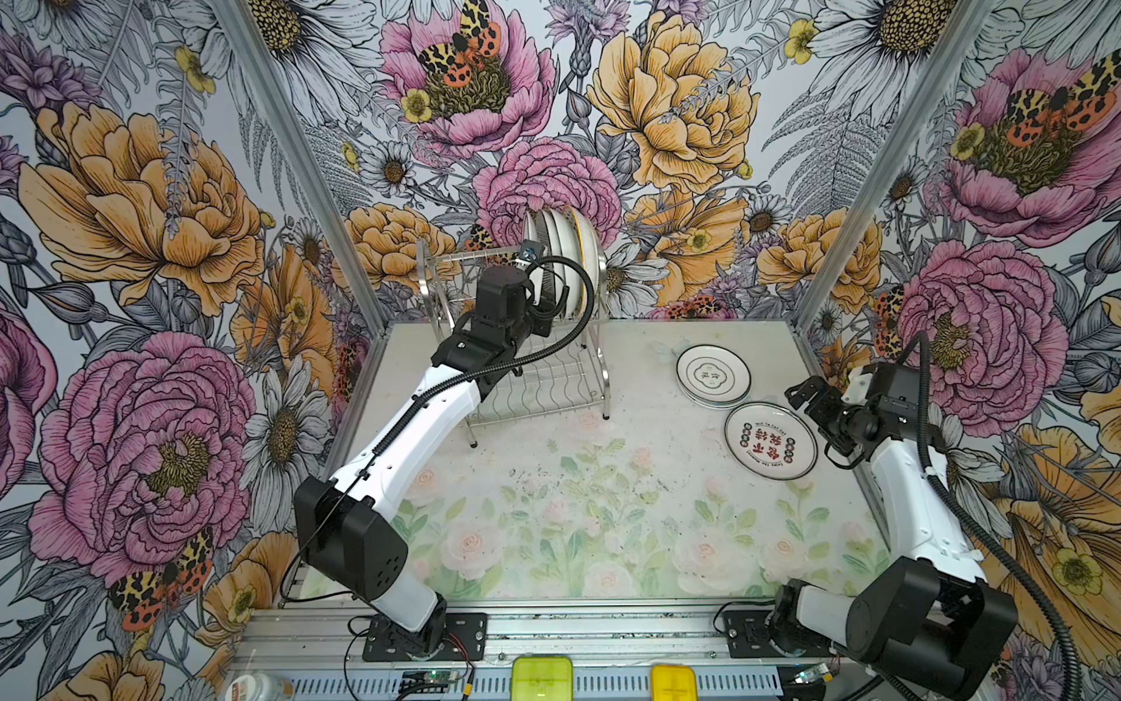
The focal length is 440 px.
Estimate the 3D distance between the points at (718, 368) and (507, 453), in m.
0.558
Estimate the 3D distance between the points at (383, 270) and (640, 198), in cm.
66.8
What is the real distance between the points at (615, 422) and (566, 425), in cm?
11.4
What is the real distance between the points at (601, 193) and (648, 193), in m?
0.104
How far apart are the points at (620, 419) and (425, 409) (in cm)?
61.3
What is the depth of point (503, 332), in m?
0.577
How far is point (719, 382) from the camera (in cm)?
108.1
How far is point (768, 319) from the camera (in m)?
1.286
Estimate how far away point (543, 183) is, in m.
0.973
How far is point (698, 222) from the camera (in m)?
1.047
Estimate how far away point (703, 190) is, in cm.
98.6
